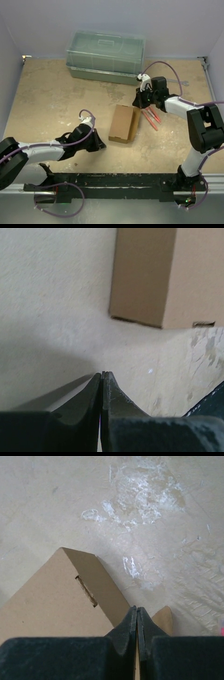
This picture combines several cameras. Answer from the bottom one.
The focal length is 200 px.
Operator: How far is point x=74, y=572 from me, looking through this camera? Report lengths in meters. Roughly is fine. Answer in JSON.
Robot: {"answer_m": 0.17}
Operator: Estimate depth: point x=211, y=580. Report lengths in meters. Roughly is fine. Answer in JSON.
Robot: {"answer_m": 0.17}
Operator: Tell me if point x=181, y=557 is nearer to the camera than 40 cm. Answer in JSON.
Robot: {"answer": true}
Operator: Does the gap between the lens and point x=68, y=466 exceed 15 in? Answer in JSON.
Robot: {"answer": false}
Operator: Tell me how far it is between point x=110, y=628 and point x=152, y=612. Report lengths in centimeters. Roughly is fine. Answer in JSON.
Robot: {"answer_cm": 6}
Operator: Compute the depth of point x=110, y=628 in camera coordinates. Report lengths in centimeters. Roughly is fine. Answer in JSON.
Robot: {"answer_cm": 15}
